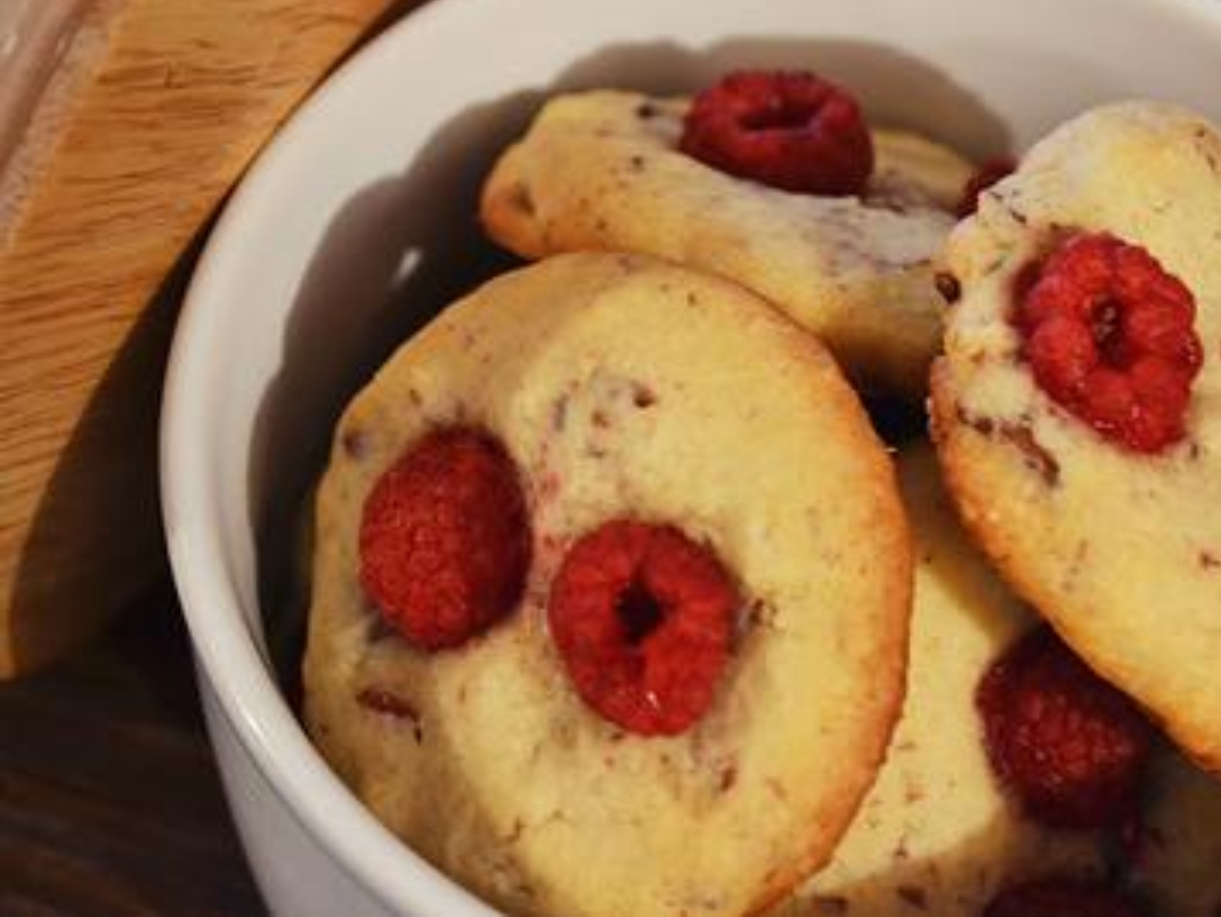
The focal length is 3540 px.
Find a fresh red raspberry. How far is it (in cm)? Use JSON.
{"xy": [1113, 340], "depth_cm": 33.9}
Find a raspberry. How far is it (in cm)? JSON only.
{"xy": [446, 538], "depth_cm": 34.5}
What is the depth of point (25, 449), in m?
0.362
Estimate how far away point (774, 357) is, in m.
0.341
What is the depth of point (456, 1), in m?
0.386
